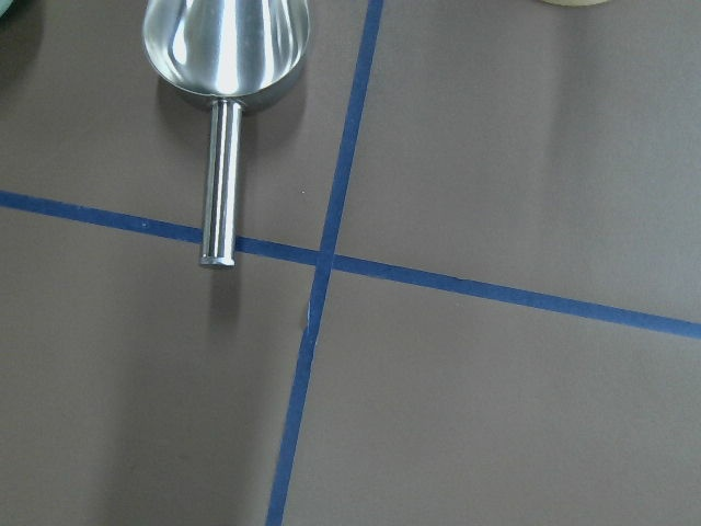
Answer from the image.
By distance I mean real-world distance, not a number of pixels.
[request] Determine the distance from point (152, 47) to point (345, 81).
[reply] 12.0 centimeters.
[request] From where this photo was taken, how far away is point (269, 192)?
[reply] 33.0 centimeters.
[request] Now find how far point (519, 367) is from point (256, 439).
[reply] 17.4 centimeters.
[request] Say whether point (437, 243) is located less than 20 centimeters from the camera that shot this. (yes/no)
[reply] No.
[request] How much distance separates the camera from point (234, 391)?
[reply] 32.0 centimeters.
